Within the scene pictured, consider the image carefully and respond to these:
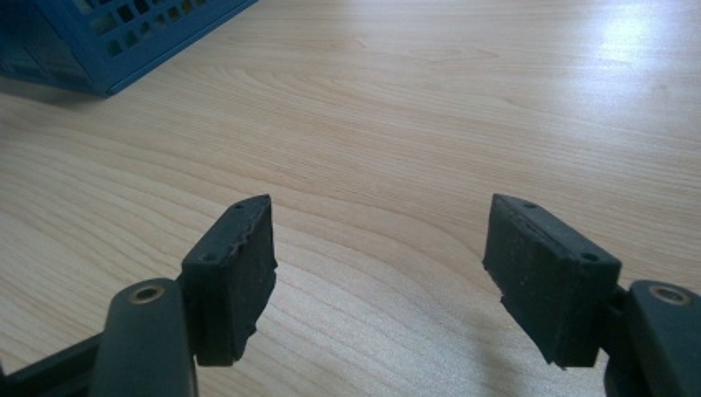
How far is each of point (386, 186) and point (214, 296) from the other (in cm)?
12.0

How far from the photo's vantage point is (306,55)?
0.968 ft

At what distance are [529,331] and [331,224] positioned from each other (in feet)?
0.33

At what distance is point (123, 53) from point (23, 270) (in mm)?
213

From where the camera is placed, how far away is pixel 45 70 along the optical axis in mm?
329

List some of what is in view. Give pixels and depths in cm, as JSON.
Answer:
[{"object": "rack", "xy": [124, 37], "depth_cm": 31.2}]

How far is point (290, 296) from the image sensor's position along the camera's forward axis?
0.469 ft

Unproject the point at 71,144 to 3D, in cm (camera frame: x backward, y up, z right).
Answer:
(-26.4, 4.0, -20.6)

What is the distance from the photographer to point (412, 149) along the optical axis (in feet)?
0.62

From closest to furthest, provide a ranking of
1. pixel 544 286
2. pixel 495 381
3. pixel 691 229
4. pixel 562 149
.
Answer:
pixel 544 286 → pixel 495 381 → pixel 691 229 → pixel 562 149

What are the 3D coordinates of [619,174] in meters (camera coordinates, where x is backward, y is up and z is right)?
(-0.155, 0.010, 0.117)

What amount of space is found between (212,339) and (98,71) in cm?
32.4

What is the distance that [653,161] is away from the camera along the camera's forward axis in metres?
0.16

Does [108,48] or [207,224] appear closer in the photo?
[207,224]

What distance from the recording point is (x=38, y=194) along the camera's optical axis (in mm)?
226

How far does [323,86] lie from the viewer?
0.834 ft

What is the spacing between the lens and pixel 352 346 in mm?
125

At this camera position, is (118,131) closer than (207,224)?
No
